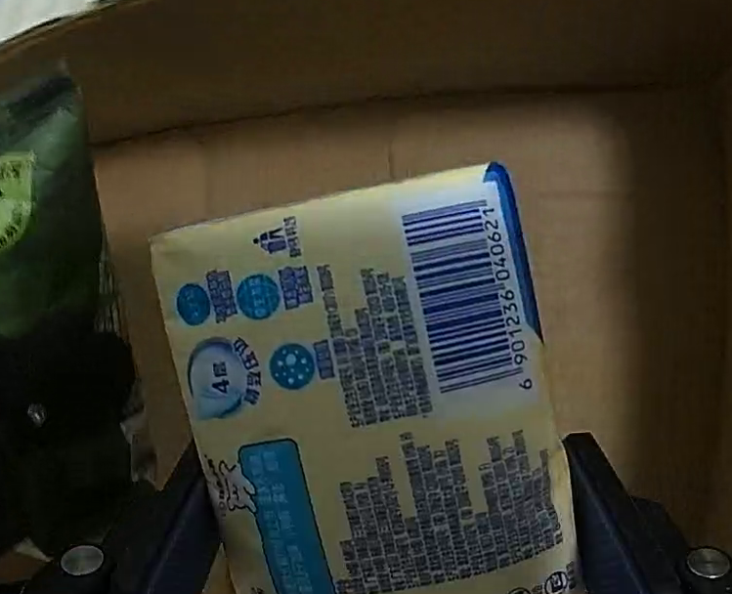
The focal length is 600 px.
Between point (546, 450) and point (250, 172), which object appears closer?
point (546, 450)

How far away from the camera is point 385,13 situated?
13.6 centimetres

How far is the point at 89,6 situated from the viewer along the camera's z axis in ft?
0.423

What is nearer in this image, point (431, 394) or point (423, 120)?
point (431, 394)

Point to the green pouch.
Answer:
(13, 248)

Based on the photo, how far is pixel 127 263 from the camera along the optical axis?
0.828 feet

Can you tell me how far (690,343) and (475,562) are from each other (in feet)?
0.426

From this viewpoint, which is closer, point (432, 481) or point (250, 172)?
point (432, 481)

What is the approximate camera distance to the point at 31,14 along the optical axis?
28.8 cm

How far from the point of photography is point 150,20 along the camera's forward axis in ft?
0.444

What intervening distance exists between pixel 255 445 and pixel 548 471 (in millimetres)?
46

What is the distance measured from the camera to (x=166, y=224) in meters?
0.243

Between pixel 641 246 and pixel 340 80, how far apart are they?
112mm

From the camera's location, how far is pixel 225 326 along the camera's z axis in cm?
9.2

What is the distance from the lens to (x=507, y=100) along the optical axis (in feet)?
0.626

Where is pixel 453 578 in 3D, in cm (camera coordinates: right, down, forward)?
(1.4, 4.6, 9.0)

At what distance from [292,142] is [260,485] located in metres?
0.157

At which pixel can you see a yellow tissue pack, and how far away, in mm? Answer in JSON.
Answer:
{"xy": [369, 404], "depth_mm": 90}

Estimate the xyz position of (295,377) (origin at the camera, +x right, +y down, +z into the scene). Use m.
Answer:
(-0.011, 0.012, 0.091)
